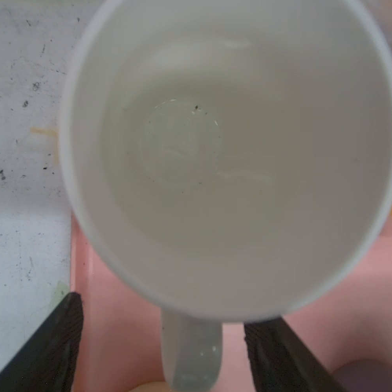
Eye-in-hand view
Query: I need to know whether the handle seen at (191, 355) is less than 2 inches from the hand's fingertips. Reply YES or NO.
Result: YES
